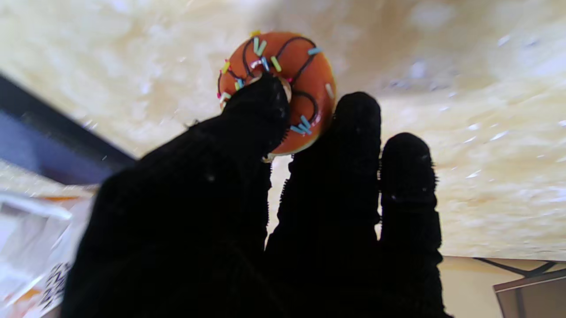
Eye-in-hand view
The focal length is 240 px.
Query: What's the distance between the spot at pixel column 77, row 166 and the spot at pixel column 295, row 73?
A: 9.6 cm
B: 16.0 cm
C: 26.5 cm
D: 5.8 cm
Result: C
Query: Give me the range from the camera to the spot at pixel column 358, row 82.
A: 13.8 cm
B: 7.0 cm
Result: A
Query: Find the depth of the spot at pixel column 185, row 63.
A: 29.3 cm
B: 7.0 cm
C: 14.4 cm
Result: C
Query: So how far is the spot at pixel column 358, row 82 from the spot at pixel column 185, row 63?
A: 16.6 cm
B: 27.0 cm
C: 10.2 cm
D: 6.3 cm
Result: C
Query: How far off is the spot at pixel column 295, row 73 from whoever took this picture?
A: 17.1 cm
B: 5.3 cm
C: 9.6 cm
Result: C
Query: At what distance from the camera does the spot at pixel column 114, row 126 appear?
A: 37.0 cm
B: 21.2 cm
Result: B
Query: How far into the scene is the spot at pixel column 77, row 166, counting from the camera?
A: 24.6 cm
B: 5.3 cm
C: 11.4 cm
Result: A
